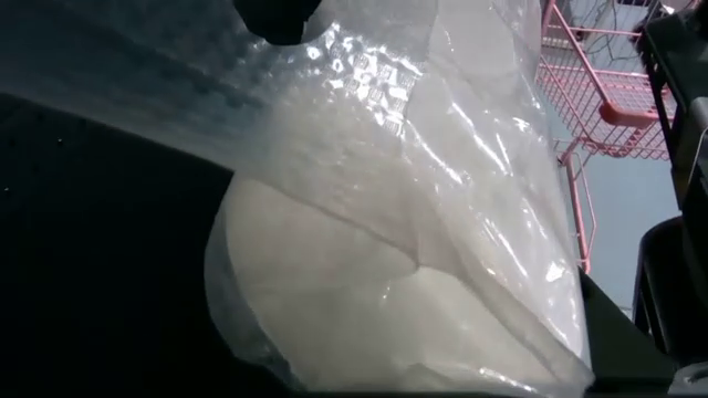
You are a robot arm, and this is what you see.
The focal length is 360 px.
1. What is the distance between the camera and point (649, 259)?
It's 440 mm away.
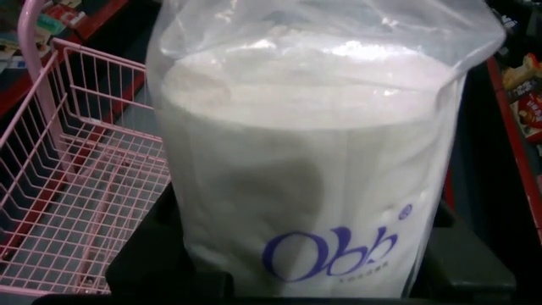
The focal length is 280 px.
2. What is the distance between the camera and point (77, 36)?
It's 934 mm away.
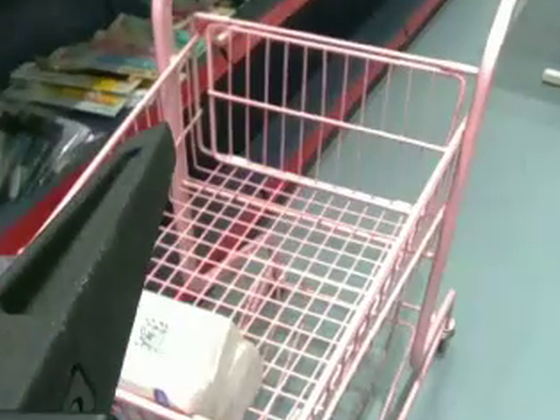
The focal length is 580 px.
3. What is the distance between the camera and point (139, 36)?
It's 1175 mm away.
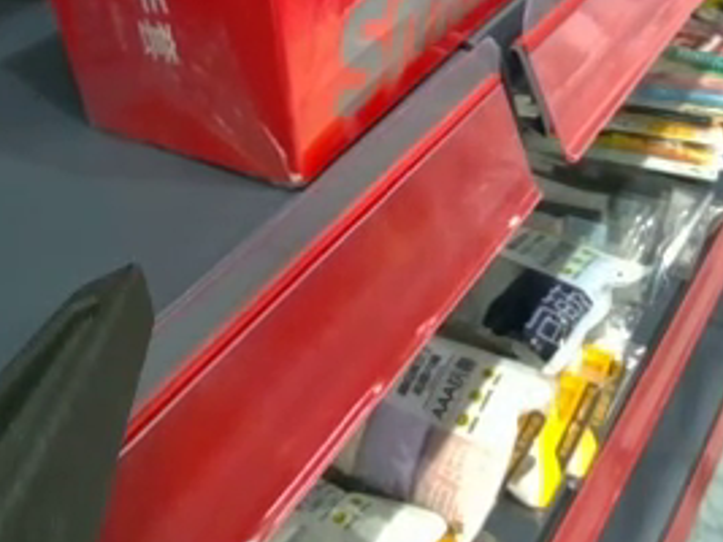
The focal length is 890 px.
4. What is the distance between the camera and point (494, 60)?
It's 243 mm away.
